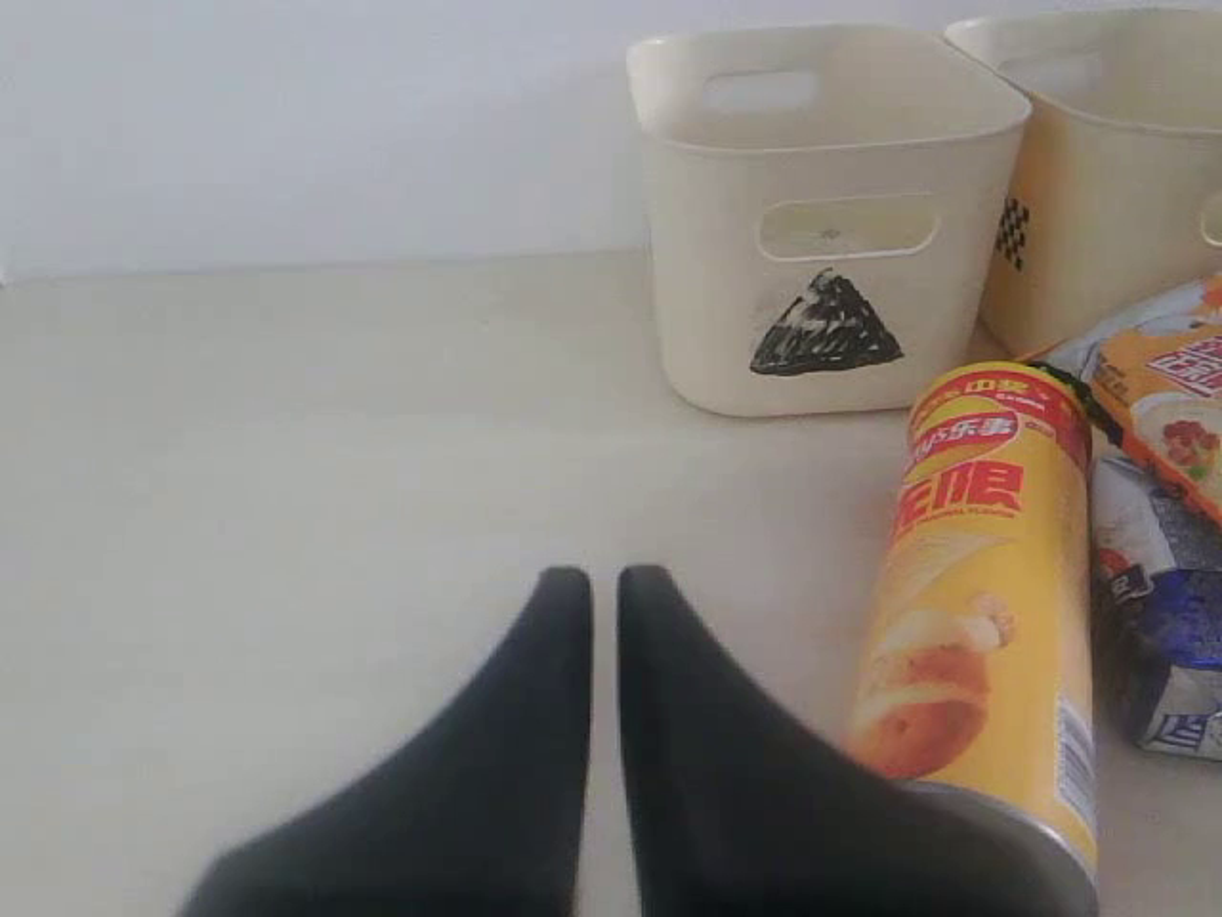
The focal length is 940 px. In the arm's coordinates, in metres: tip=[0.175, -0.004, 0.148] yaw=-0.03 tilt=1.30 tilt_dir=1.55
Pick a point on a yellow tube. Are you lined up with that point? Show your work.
Yellow tube: pixel (984, 595)
Going straight down, the gripper lands: below the image
Gap right in the image ≈ 0.102 m
Gap up in the image ≈ 0.111 m
Image right, in the arm's axes = (cos(yaw), sin(yaw)) = (cos(-0.03), sin(-0.03)) = (1.000, -0.030)
Image up, in the arm's axes = (-sin(yaw), cos(yaw)) = (0.030, 1.000)
Move = gap right × image right + gap up × image up = 0.102 × (1.000, -0.030) + 0.111 × (0.030, 1.000) = (0.105, 0.108) m
New position = tip + move = (0.175, -0.004) + (0.105, 0.108) = (0.280, 0.104) m
Distance to move = √(0.105² + 0.108²) = 0.151 m
Lined up (within 0.02 m)? 0.151 ≥ 0.02, so no
